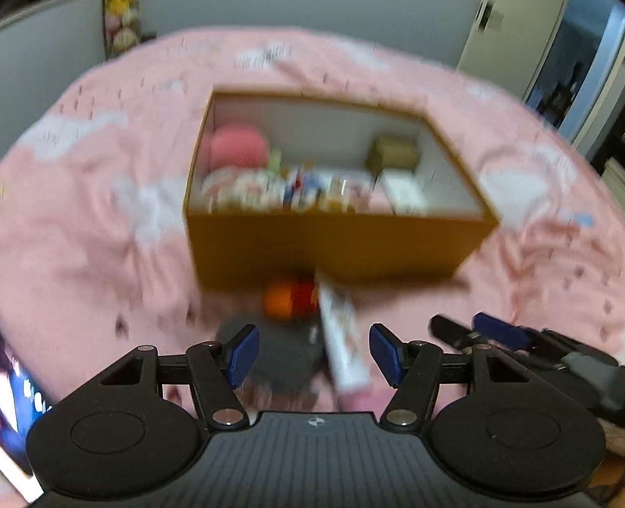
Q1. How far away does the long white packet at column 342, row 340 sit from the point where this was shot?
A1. 23.1 cm

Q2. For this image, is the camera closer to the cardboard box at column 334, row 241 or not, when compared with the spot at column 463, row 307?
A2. Yes

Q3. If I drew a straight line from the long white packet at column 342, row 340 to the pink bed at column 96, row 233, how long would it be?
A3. 24.9 cm

